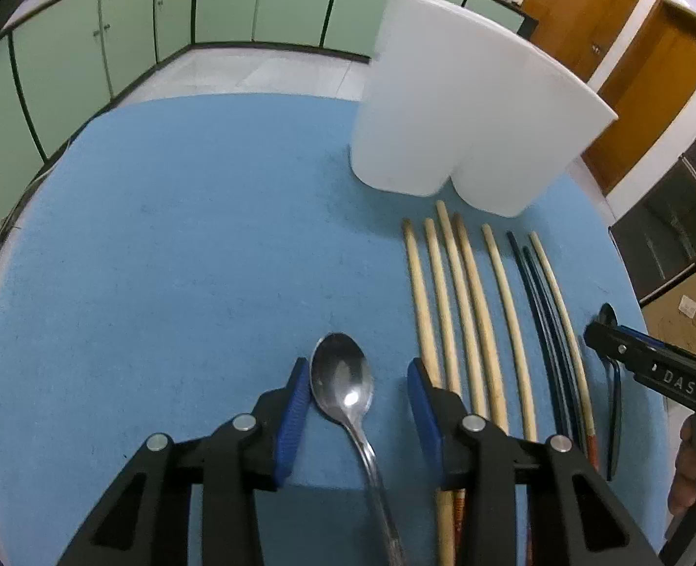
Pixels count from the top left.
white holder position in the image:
(x=462, y=121)
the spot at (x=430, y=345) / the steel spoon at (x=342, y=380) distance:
4cm.
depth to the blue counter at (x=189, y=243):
12cm.
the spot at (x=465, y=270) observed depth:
15cm.
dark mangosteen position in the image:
Can't see any dark mangosteen.
